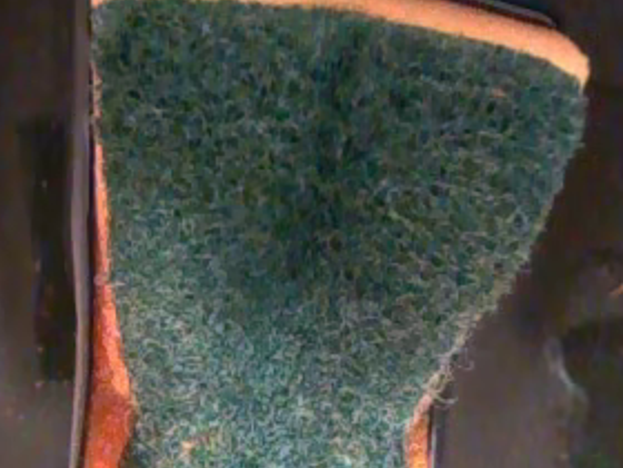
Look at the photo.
- sensor-to-point at (x=18, y=371) distance: 4.5 inches
- depth reading for the point at (x=188, y=59): 3.3 inches
- camera depth of the point at (x=192, y=326): 3.8 inches
- real distance the point at (x=188, y=59) to the point at (x=512, y=52): 1.4 inches
- true distance the point at (x=561, y=5) to the point at (x=18, y=371): 3.9 inches
- direct distance the point at (x=564, y=10)–the point at (x=18, y=344): 3.8 inches
- the point at (x=564, y=10) or the point at (x=512, y=52) nearer camera: the point at (x=512, y=52)
